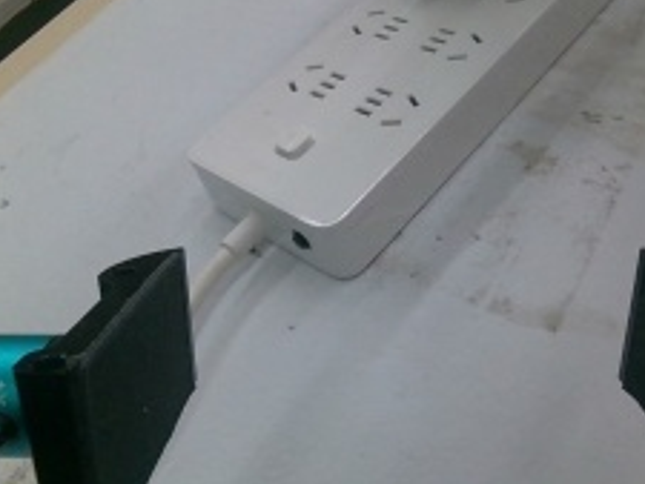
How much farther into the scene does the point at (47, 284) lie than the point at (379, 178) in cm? 5.9 centimetres.
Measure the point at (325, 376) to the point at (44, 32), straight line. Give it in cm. The distance is about 39.0 centimetres.
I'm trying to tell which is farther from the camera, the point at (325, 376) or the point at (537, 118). Probably the point at (537, 118).
